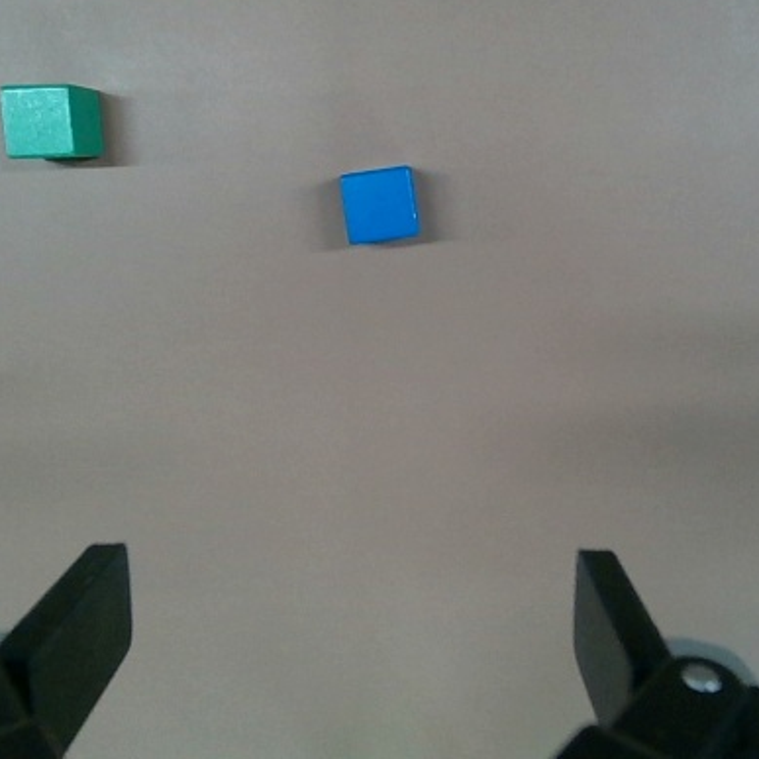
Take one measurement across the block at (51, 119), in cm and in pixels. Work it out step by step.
Physical size: about 5.1 cm
Opposite edges: (51, 85), (51, 159)
Size in pixels = 159 - 85 = 74 px
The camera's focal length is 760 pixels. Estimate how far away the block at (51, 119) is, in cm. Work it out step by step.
Distance = focal length * physical size / size in pixels = 760 * 5.1 / 74 = 52.4 cm
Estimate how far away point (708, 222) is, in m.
0.58
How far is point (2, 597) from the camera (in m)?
0.64
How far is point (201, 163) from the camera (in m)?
0.58
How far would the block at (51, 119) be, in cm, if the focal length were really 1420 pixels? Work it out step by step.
Distance = focal length * physical size / size in pixels = 1420 * 5.1 / 74 = 97.9 cm
